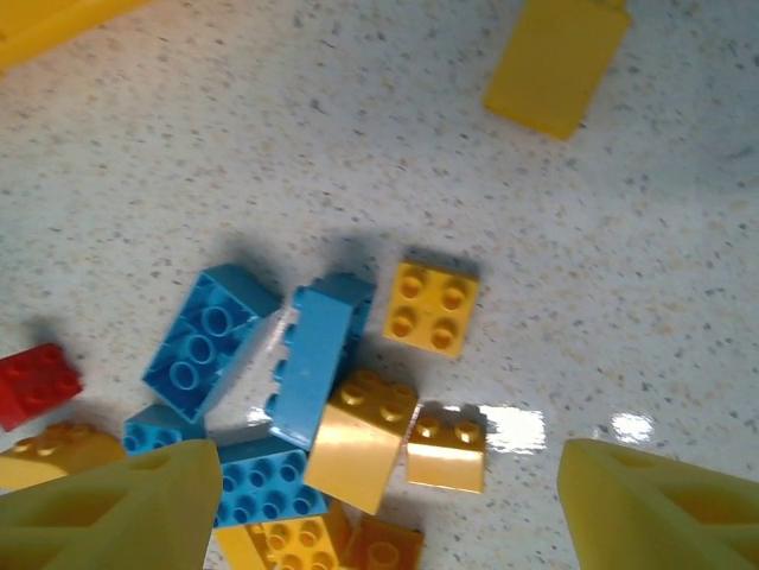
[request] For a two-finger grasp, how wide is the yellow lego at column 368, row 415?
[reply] About 31 mm
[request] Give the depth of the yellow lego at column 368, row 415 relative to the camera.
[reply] About 174 mm
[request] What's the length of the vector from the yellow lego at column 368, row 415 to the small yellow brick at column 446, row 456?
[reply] About 39 mm
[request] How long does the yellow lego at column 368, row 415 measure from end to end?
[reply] About 49 mm
